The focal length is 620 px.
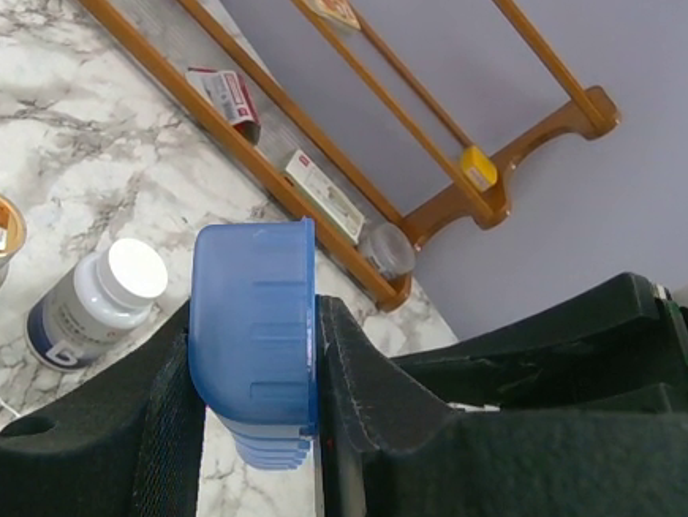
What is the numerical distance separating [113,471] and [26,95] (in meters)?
0.478

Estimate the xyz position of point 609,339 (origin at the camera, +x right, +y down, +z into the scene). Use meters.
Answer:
(0.103, 0.031, 0.252)

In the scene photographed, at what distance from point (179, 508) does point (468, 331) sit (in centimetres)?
77.9

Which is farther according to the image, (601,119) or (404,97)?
(404,97)

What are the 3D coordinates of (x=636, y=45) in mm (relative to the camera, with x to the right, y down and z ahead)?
(321, -235, 697)

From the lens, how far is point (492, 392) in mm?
288

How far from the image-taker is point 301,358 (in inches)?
4.24

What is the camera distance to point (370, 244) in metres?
0.687

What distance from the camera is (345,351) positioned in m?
0.105

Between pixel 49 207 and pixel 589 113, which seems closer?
pixel 49 207

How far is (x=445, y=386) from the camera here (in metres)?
0.283

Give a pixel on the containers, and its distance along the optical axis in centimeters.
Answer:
[252, 296], 11.1 centimeters

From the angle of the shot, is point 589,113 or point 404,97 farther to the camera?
point 404,97

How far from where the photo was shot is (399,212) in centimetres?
82.3

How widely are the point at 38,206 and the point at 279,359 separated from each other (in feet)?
1.213

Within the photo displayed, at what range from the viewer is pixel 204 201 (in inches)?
22.17

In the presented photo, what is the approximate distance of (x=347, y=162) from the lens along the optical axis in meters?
0.794

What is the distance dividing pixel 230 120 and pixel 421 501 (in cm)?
60.3
